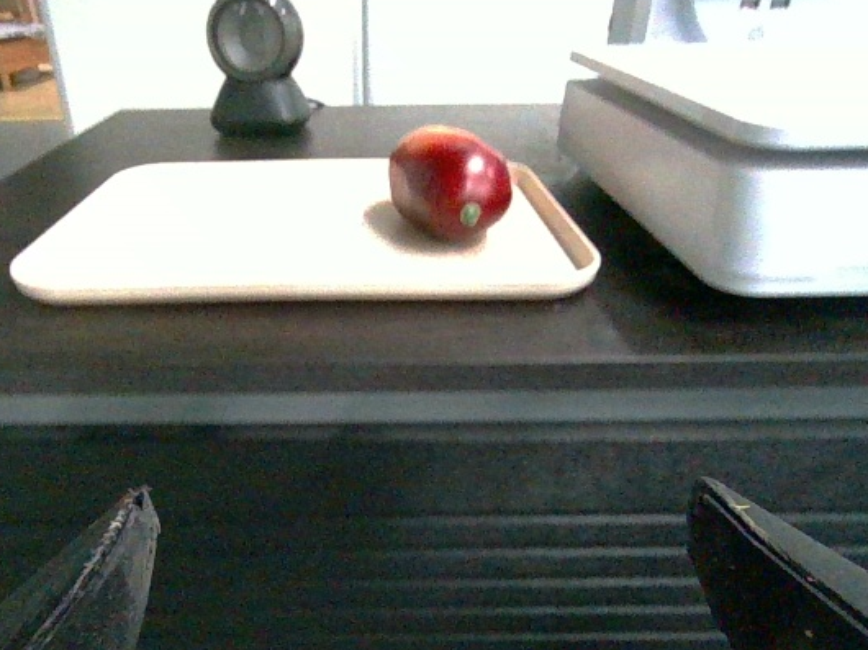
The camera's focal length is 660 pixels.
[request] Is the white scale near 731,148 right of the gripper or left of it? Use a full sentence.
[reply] Relative to the gripper, the white scale near 731,148 is on the right.
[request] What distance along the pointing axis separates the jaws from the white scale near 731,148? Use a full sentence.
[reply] The forward distance from the fingertips along the gripper's pointing direction to the white scale near 731,148 is 0.216 meters.
